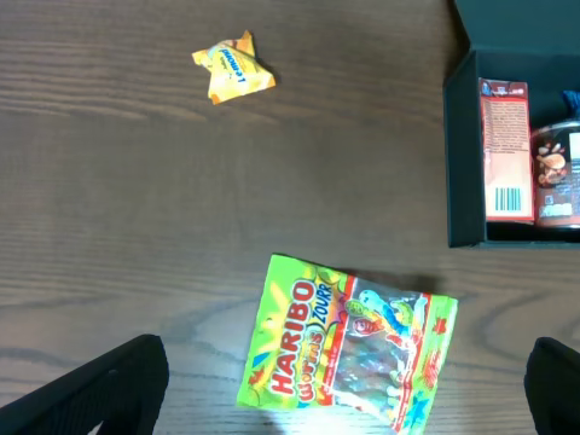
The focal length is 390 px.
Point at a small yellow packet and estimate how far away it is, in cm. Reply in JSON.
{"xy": [242, 77], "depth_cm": 38.0}
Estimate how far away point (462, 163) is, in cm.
38.8
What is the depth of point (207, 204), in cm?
39.9
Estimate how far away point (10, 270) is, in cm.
37.6
